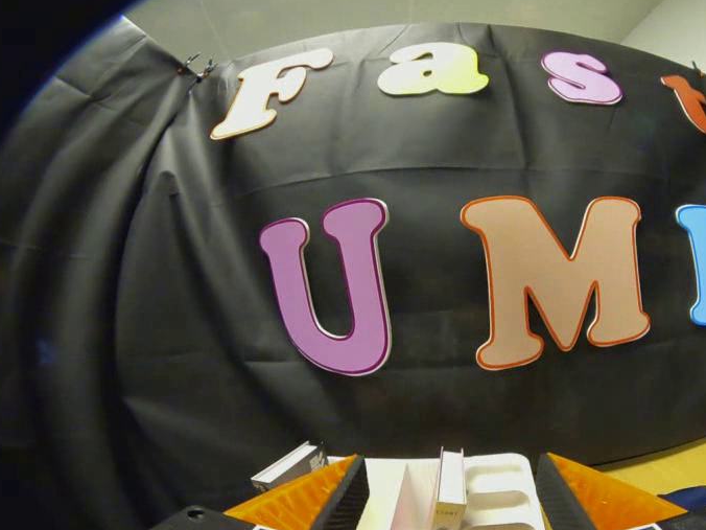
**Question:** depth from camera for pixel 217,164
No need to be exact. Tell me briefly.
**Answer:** 0.73 m, roughly.

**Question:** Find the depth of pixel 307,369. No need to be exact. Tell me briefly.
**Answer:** 0.62 m.

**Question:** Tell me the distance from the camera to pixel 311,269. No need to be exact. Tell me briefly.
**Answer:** Estimated at 0.62 m.

